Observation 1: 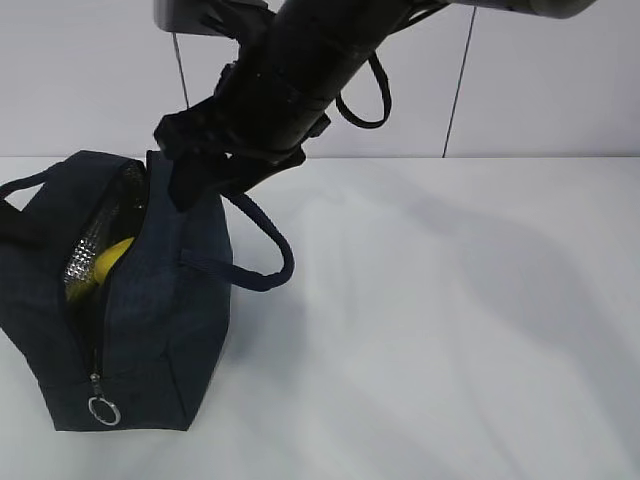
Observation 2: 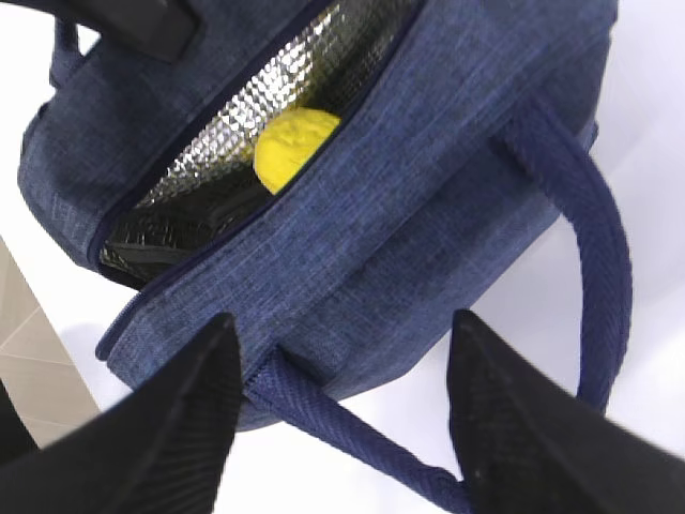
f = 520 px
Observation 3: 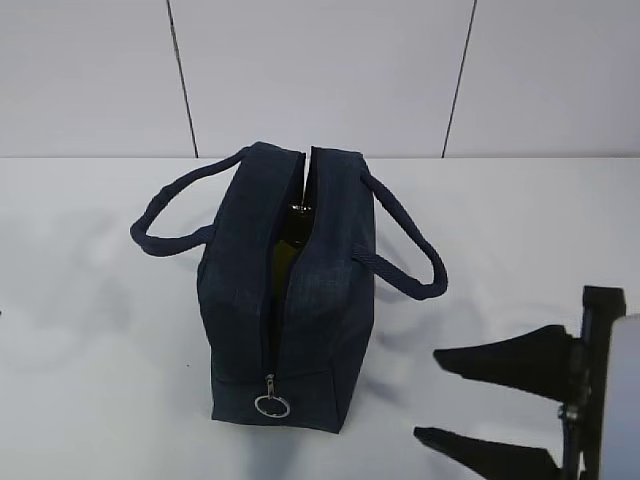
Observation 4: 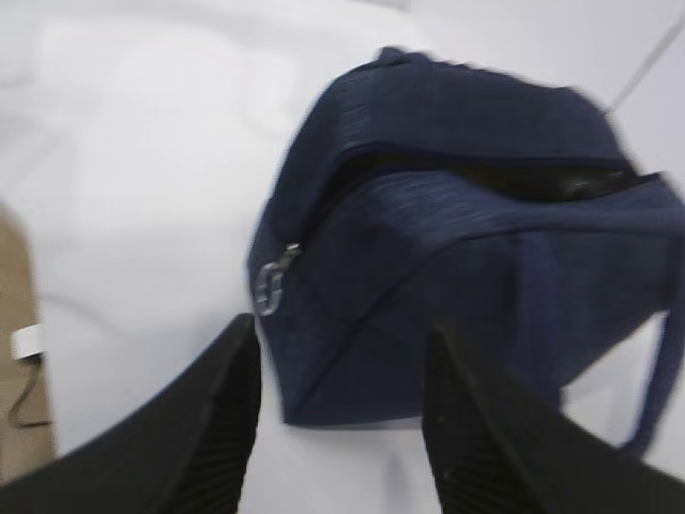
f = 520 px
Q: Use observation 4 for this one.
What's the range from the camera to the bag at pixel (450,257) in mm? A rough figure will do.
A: 214
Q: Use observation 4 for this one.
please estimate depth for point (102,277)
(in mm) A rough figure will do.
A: 340
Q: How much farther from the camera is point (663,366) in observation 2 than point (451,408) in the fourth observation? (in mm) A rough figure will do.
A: 186
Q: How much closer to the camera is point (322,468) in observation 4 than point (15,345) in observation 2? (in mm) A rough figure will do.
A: 1056
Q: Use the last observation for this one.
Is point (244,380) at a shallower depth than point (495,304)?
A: yes
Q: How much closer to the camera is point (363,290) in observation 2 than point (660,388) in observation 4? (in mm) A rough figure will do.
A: 116
